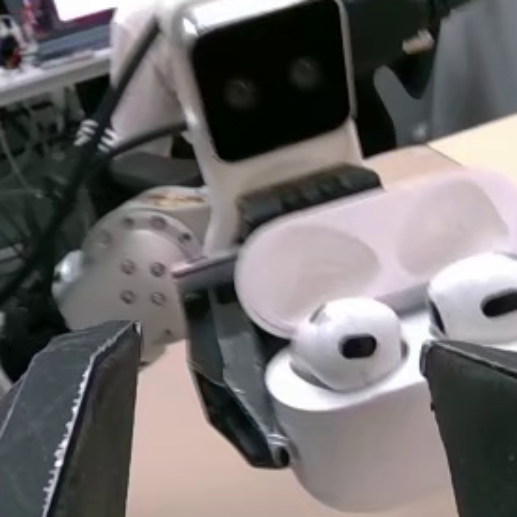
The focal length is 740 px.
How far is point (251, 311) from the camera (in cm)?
15.2
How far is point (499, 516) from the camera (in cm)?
7.8
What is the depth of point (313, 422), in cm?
12.9
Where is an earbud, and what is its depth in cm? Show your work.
Location: (347, 345)
Edge pixels: (291, 355), (402, 335)
Apparent span = √((402 - 291)² + (355 - 335)²) = 113 px
Physical span ≈ 2.0 cm
Depth = focal length × physical span / apparent span = 740 × 2.0 / 113 = 13.1 cm
